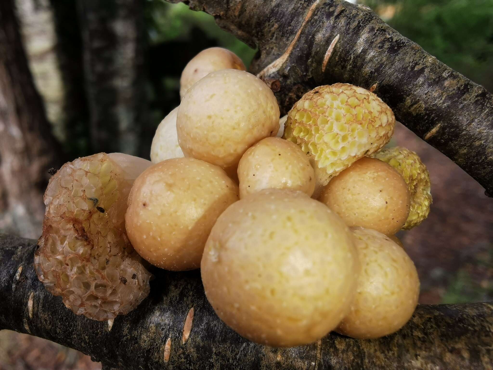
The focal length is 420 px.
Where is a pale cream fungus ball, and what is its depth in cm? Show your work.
Pixel: (280, 269)
Opposite edges: (230, 207), (329, 331)
Size in pixels = sqrt((329 - 230)**2 + (331 - 207)**2) = 159 px
Actual size ~ 2.2 cm
Depth = focal length * actual size / size in pixels = 420 * 2.2 / 159 = 5.8 cm
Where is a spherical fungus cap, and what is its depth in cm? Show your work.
Pixel: (412, 181)
Opposite edges: (398, 146), (424, 218)
Size in pixels = sqrt((424 - 398)**2 + (218 - 146)**2) = 77 px
Actual size ~ 1.7 cm
Depth = focal length * actual size / size in pixels = 420 * 1.7 / 77 = 9.3 cm
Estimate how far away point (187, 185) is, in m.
0.070
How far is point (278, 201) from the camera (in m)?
0.061
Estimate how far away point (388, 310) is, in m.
0.065
